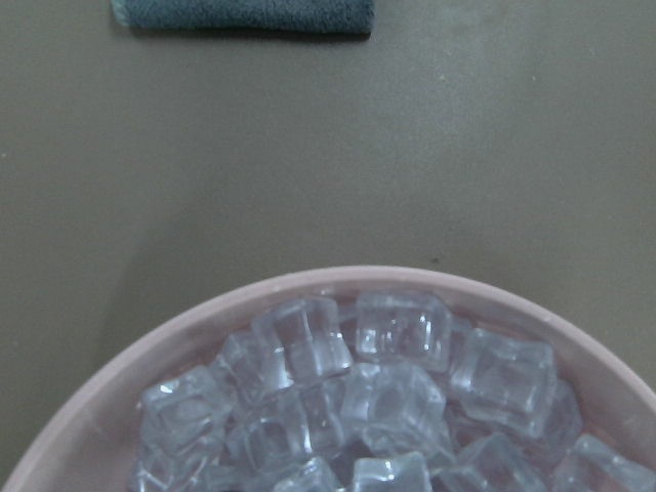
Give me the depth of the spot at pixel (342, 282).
0.134 meters
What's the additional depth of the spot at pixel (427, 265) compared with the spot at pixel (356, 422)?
0.079 meters
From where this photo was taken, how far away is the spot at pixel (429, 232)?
0.226 meters
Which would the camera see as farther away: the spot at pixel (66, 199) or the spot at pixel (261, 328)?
the spot at pixel (66, 199)
